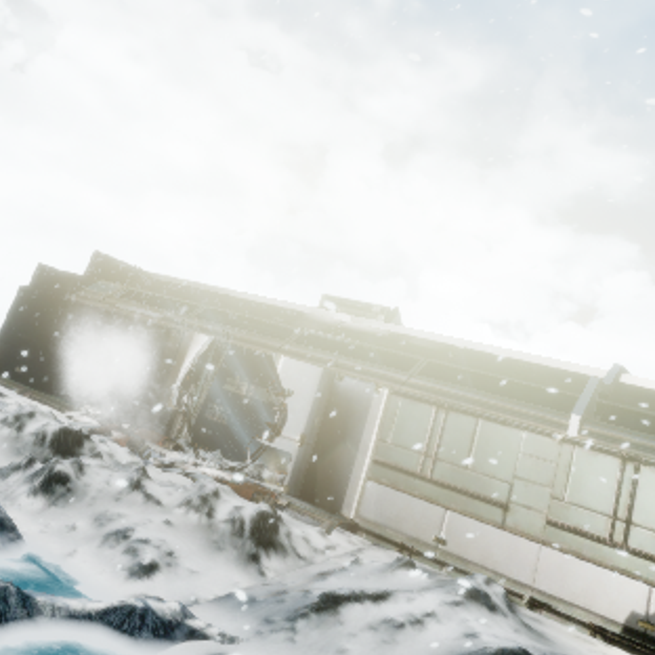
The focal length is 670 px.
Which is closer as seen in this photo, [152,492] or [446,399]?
[152,492]

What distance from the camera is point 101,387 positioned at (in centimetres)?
1933

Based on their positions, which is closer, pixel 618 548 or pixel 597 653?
pixel 597 653

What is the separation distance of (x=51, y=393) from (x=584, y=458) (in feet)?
48.8

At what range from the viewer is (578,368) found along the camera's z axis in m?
15.6

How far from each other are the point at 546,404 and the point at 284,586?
391 inches

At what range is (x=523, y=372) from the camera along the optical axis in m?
15.6

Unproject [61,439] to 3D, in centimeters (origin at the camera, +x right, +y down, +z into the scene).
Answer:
(-522, 209, 1423)

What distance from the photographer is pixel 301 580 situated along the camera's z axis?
11.4 m

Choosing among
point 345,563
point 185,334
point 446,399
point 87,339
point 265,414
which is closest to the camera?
point 345,563

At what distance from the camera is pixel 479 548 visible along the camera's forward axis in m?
12.9

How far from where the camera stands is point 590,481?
12082 mm

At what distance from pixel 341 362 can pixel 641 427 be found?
766 cm

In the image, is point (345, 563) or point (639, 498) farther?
point (345, 563)

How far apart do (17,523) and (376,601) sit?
574 centimetres

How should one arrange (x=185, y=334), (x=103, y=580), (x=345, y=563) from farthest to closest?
(x=185, y=334) > (x=345, y=563) > (x=103, y=580)

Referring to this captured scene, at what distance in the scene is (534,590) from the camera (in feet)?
40.1

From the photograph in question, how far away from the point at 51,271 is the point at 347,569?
54.0ft

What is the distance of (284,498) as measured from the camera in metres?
14.4

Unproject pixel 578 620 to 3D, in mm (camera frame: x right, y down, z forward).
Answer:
(4122, 4627, 11762)

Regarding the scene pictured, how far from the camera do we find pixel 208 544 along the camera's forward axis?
1149 cm

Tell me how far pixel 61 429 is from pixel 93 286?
8863 mm

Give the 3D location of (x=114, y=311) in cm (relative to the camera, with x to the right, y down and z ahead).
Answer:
(-609, -60, 1993)
